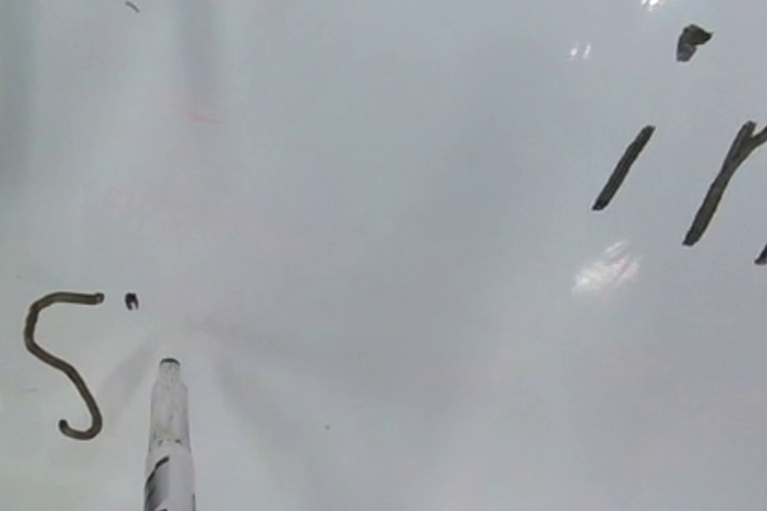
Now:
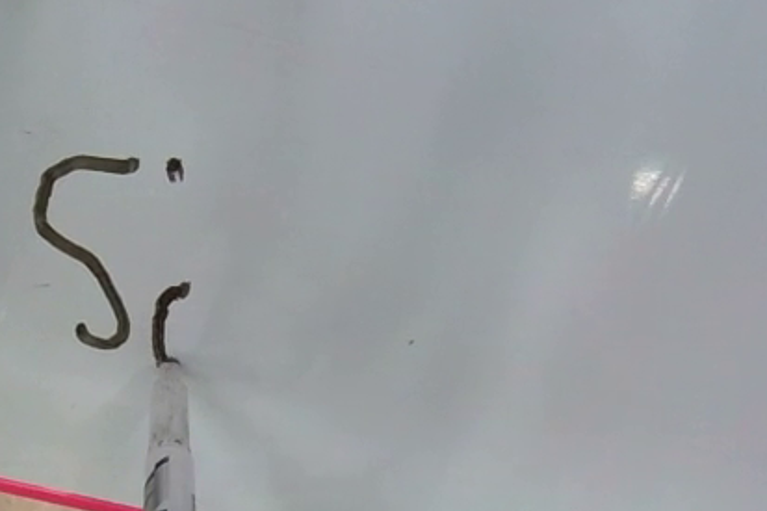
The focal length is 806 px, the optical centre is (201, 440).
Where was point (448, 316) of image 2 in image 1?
[353, 406]
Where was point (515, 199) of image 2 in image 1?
[391, 316]
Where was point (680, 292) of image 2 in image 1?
[529, 382]
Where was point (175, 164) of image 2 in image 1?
[132, 297]
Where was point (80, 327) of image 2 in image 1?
[62, 422]
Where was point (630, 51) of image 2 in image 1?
[455, 212]
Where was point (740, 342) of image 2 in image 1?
[584, 419]
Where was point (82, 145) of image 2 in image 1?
[60, 285]
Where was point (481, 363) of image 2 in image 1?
[385, 442]
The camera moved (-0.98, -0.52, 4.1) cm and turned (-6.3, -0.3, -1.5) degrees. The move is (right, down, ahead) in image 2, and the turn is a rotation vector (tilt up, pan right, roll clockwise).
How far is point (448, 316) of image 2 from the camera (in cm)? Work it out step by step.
Match in image 1: (353, 406)
Lens distortion: small
Without the rotation = (353, 406) rotated by (6.3, 0.3, 1.5) degrees = (361, 320)
Disparity in x = 361 − 448 = -87 px
Pixels from centre = 361 − 201 = 160 px
Depth = (focal length × move right − pixels from centre × move ahead) ÷ disparity = (806 × (-0.98) − 160 × 4.1) ÷ (-87) = (-789.88 − 656) ÷ (-87) = -1445.88 ÷ (-87) = 16.6 cm
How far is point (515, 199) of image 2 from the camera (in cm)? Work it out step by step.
Match in image 1: (391, 316)
Lens distortion: small
Without the rotation = (391, 316) rotated by (6.3, 0.3, 1.5) degrees = (404, 228)
Disparity in x = 404 − 515 = -111 px
Pixels from centre = 404 − 201 = 203 px
Depth = (focal length × move right − pixels from centre × move ahead) ÷ disparity = (806 × (-0.98) − 203 × 4.1) ÷ (-111) = (-789.88 − 832.3) ÷ (-111) = -1622.18 ÷ (-111) = 14.6 cm
